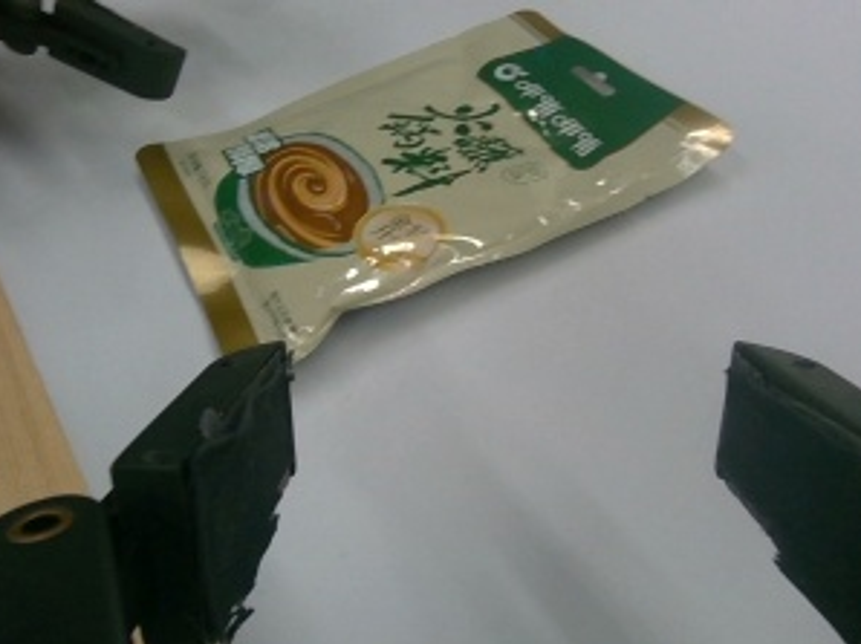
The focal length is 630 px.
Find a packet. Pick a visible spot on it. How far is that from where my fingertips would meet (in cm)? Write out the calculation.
Where the fingertips would meet: at (501, 394), depth: about 11.2 cm
Packet: at (492, 140), depth: about 23.1 cm
Ahead = object depth - fingertip depth = 23.1 - 11.2 = 11.9 cm
Right of the fingertips: about 0.6 cm
Down from the fingertips: about -8.5 cm
Straight-line distance = sqrt(ahead^2 + right^2 + down^2) = sqrt(11.9^2 + 0.6^2 + (-8.5)^2) = 14.6 cm
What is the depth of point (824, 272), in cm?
20.1
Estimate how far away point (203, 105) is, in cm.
26.5
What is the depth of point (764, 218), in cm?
21.5
